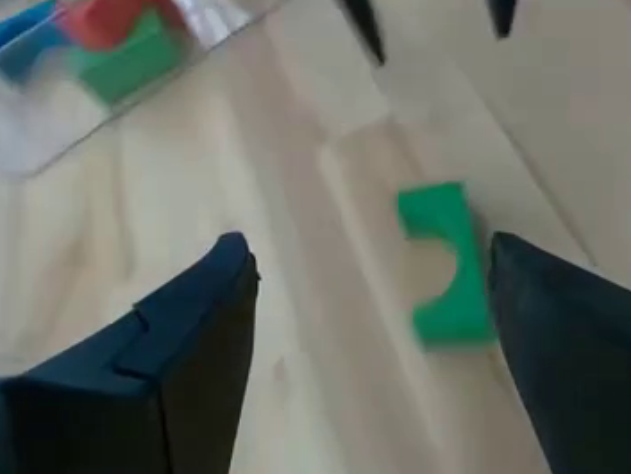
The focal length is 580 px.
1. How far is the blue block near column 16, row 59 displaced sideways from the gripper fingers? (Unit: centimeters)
I'd say 22.5 centimeters to the left.
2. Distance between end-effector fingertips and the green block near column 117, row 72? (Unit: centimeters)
The green block near column 117, row 72 is 29.0 centimeters away.
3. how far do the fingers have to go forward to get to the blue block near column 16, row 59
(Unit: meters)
Approx. 0.312 meters.
